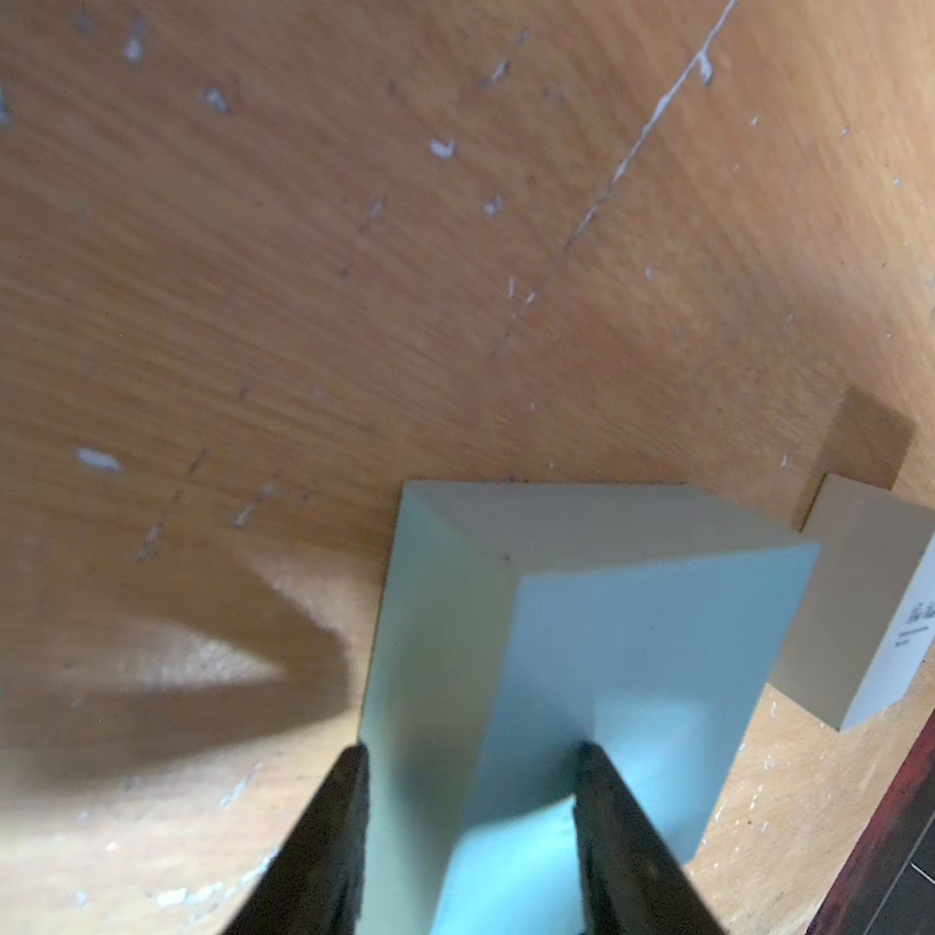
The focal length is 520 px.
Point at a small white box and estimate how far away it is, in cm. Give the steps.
Location: (896, 550)
Opposite edges: (814, 714), (907, 502)
Apparent size = sqrt((907 - 814)^2 + (714 - 502)^2) = 232 px
Real size: about 7.9 cm
Distance = focal length * real size / apparent size = 520 * 7.9 / 232 = 17.7 cm
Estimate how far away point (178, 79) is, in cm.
6.1
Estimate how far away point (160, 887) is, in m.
0.098
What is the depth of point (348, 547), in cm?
9.5
